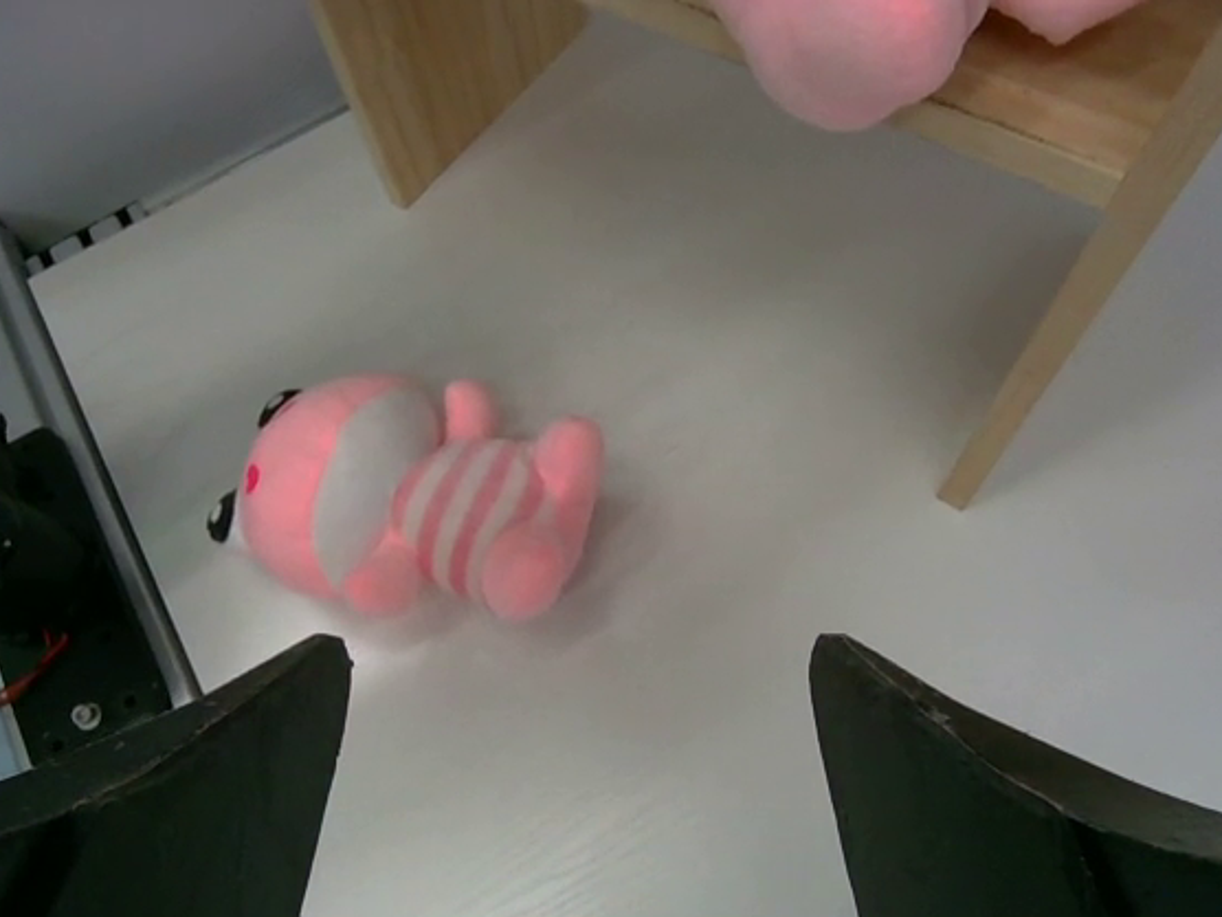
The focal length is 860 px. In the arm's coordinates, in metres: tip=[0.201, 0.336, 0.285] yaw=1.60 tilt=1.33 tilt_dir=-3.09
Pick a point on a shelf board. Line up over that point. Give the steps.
Shelf board: at (1056, 115)
Where the gripper would land: (636, 839)
Offset right in the image: about 0.138 m
Offset up in the image: about 0.178 m
Image right, in the arm's axes = (cos(yaw), sin(yaw)) = (cos(1.60), sin(1.60)) = (-0.029, 1.000)
Image up, in the arm's axes = (-sin(yaw), cos(yaw)) = (-1.000, -0.029)
Move = offset right * image right + offset up * image up = 0.138 * (-0.029, 1.000) + 0.178 * (-1.000, -0.029) = (-0.182, 0.133) m
Goal = tip + move = (0.201, 0.336) + (-0.182, 0.133) = (0.019, 0.469) m
Length of the move = sqrt((-0.182)^2 + 0.133^2) = 0.225 m
Lined up before moving (within 0.02 m)? 0.225 >= 0.02, so no
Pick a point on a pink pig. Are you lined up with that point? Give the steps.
Pink pig: at (368, 500)
Where the gripper would land: (636, 839)
Offset right in the image: about -0.116 m
Offset up in the image: about 0.138 m
Image right, in the arm's axes = (cos(yaw), sin(yaw)) = (cos(1.60), sin(1.60)) = (-0.029, 1.000)
Image up, in the arm's axes = (-sin(yaw), cos(yaw)) = (-1.000, -0.029)
Move = offset right * image right + offset up * image up = -0.116 * (-0.029, 1.000) + 0.138 * (-1.000, -0.029) = (-0.135, -0.120) m
Goal = tip + move = (0.201, 0.336) + (-0.135, -0.120) = (0.066, 0.216) m
Length of the move = sqrt((-0.135)^2 + (-0.120)^2) = 0.181 m
Lined up (within 0.02 m)? 0.181 >= 0.02, so no
